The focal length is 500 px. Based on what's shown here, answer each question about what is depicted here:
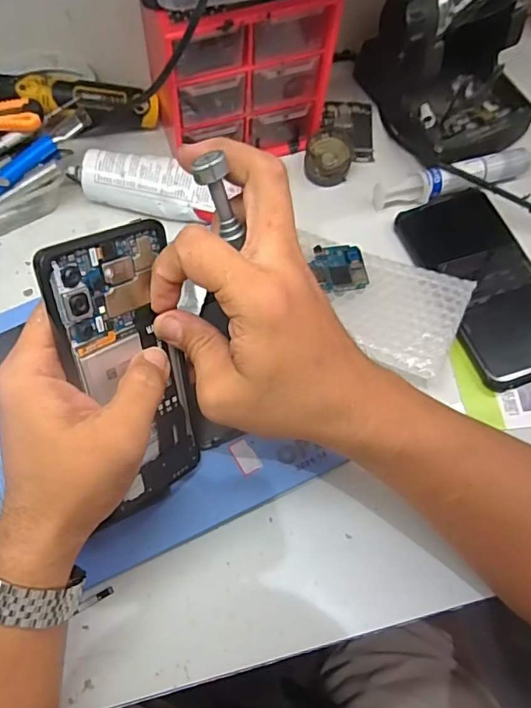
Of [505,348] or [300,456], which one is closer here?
[300,456]

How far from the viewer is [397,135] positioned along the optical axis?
0.495m

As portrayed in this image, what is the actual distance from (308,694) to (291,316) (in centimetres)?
46.3

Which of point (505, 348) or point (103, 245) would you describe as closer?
point (103, 245)

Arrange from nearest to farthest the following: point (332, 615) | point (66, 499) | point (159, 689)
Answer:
point (66, 499)
point (159, 689)
point (332, 615)

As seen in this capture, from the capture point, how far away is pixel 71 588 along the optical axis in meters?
0.249

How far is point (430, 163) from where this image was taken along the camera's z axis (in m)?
0.467

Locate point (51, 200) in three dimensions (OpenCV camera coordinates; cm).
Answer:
(-18.4, -12.7, 43.9)

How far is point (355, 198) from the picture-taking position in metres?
0.467

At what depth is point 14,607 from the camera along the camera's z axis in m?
0.219

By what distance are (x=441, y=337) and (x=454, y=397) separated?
46 mm

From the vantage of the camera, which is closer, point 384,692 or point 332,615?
point 332,615

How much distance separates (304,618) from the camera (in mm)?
308

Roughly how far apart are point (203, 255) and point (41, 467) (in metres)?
0.125

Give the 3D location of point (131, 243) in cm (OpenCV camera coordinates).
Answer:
(-6.9, -5.4, 26.3)

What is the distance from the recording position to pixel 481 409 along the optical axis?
0.389m

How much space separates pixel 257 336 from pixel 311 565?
174 mm

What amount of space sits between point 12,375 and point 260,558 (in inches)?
7.76

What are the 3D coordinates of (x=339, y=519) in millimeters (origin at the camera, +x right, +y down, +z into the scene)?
(50, 115, 337)

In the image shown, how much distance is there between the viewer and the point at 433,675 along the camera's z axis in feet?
1.461

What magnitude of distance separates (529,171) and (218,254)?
0.362 meters

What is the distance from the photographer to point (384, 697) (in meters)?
0.435

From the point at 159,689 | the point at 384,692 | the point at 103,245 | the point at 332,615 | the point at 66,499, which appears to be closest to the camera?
the point at 66,499
